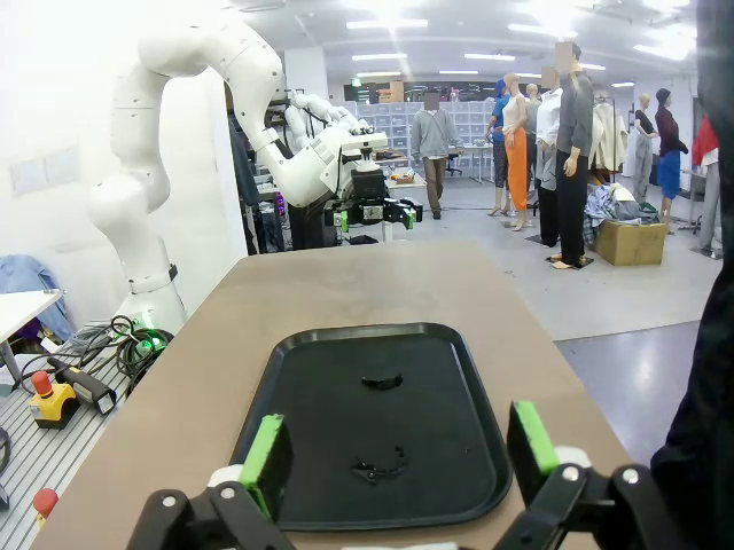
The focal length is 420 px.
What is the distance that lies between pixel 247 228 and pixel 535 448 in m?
2.815

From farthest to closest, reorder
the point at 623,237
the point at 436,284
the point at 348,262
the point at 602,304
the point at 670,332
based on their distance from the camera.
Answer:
the point at 623,237 → the point at 602,304 → the point at 670,332 → the point at 348,262 → the point at 436,284

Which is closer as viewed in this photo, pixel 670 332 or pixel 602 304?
pixel 670 332

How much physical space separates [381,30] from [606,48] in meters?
3.423

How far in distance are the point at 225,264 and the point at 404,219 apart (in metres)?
1.429

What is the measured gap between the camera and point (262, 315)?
27.18 inches

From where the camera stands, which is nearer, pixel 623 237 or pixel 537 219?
pixel 623 237

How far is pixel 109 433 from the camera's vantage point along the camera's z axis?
1.380 feet

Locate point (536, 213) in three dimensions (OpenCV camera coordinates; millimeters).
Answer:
(2046, -899, 4634)

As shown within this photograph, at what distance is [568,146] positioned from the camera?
8.995 feet

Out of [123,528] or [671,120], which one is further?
[671,120]

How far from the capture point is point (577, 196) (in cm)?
293.0

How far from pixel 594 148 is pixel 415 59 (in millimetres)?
3003

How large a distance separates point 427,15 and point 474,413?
4894 millimetres

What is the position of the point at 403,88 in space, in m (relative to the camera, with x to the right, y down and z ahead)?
(0.517, -2.897, 5.470)

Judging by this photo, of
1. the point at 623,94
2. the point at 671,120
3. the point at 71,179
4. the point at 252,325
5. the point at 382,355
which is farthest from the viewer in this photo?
the point at 623,94

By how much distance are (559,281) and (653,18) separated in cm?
393.4

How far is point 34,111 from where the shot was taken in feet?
5.032

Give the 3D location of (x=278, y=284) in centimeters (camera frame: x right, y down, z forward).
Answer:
(-18.0, -0.6, 81.2)

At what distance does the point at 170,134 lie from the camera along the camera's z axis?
5.276 feet

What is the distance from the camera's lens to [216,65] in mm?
649

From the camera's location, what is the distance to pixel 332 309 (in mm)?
693

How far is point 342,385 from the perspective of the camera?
49.4 cm
